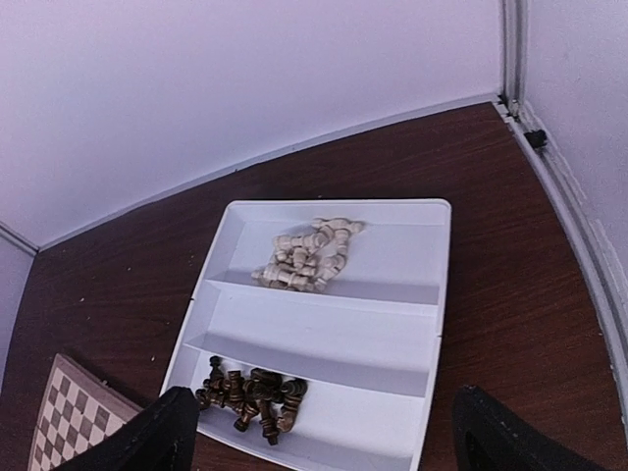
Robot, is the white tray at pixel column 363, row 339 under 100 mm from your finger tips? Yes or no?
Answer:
no
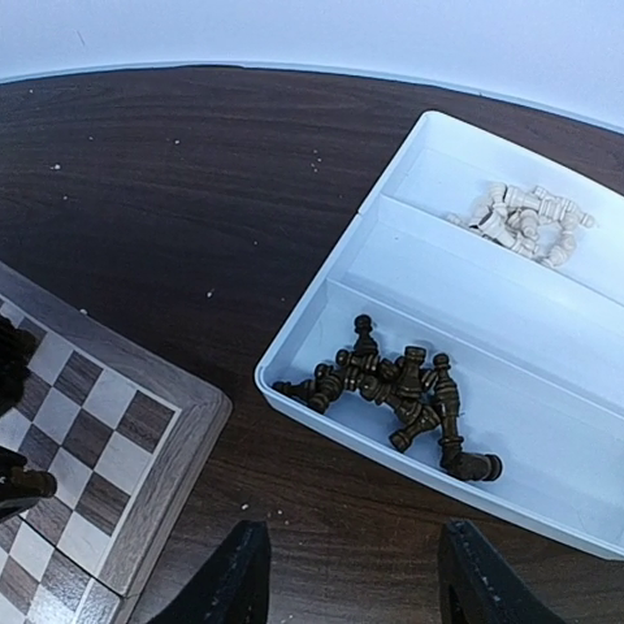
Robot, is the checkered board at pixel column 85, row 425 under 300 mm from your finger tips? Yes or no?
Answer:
yes
